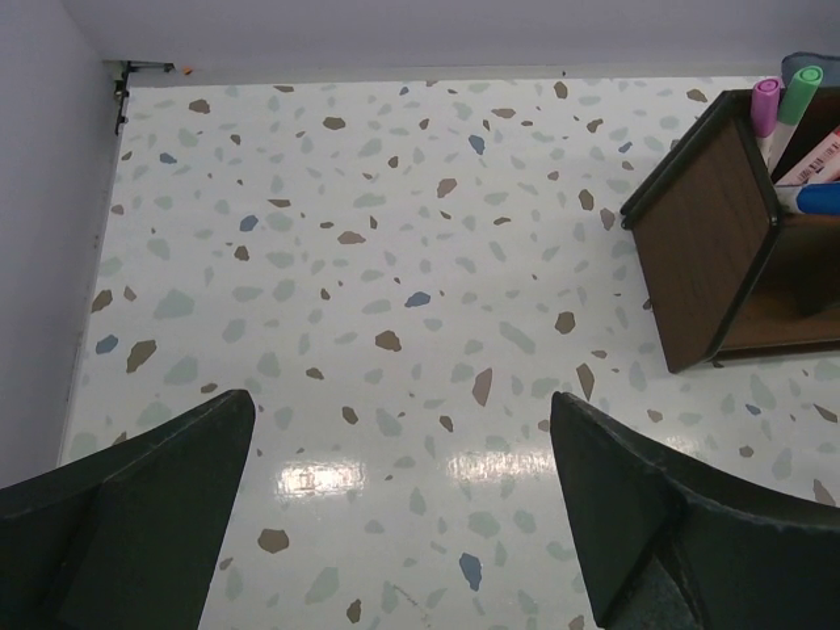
| forward gap from the fingertips along the gripper's axis to the pink pen at (765, 92) | 0.18 m |
| TCP to the organizer at (742, 274) along tool axis | 0.13 m |
| fingertip-to-pink pen at (765, 92) lateral offset | right 0.18 m |
